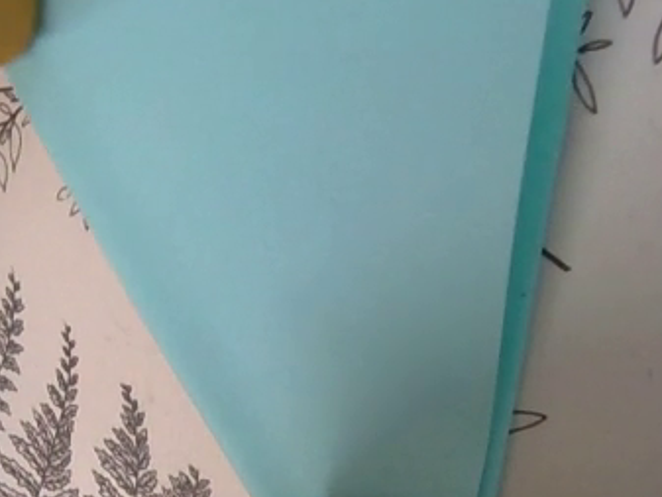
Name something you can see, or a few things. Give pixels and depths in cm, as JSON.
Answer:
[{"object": "paper", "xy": [315, 173], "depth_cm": 8.7}]

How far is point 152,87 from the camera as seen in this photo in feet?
0.32

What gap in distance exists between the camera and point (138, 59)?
9.7cm

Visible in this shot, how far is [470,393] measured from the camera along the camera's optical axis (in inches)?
3.23

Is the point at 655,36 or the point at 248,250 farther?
the point at 248,250

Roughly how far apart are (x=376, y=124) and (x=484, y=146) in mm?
12

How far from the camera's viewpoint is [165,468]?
0.10 meters

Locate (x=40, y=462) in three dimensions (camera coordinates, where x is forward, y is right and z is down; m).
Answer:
(0.118, -0.045, 0.033)

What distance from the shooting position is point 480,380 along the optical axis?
3.20 inches

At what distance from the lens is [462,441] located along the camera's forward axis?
8.3 centimetres

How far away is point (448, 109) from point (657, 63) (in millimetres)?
20

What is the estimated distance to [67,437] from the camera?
0.11m

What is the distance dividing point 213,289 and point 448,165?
0.03 meters

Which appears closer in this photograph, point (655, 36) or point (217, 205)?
point (655, 36)

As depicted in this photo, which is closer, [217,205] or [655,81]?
[655,81]

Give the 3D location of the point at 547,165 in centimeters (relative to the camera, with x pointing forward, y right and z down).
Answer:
(7.5, 2.1, -0.8)

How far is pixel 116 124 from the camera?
100 millimetres

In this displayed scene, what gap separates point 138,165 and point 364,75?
0.111 ft
